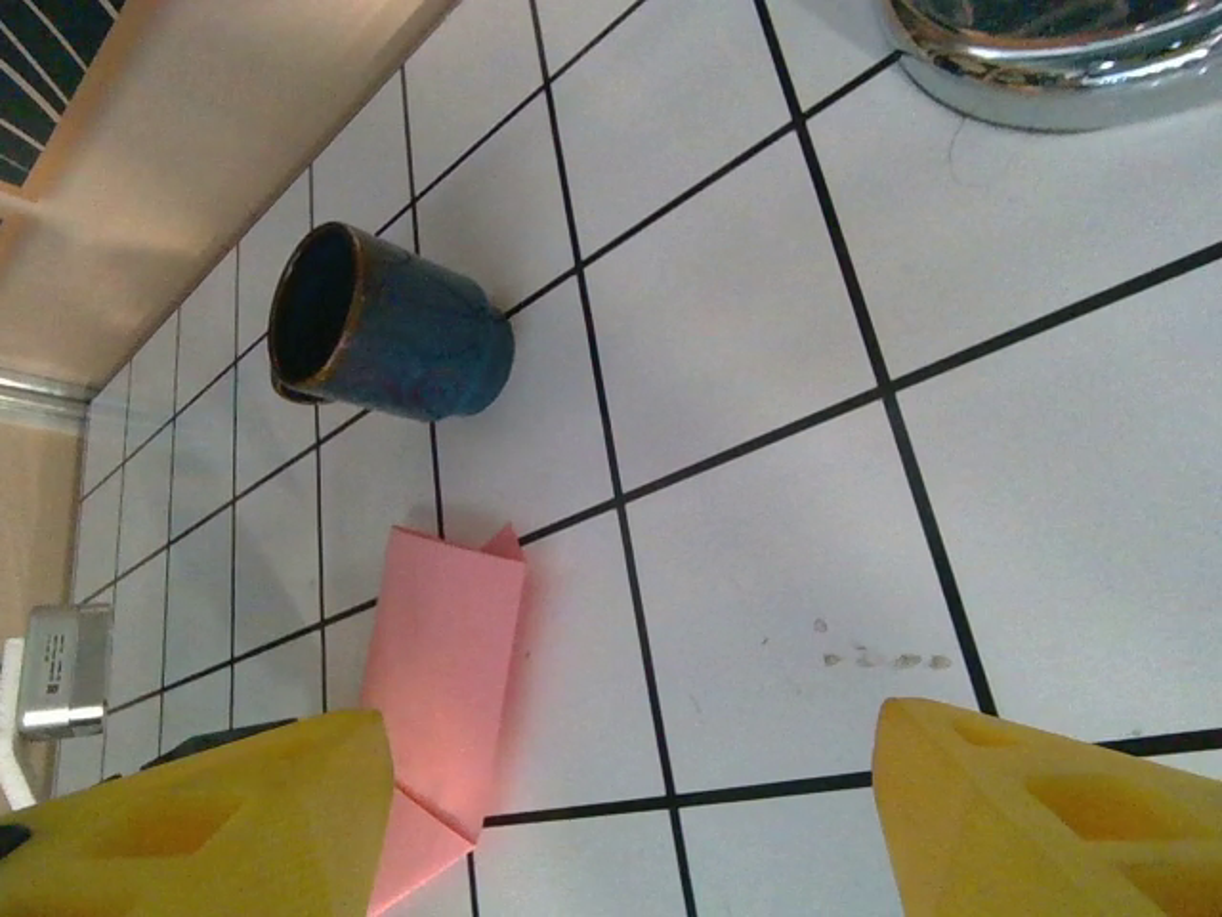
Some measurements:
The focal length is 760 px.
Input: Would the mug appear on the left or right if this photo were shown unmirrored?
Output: left
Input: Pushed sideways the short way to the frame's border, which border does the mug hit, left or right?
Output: left
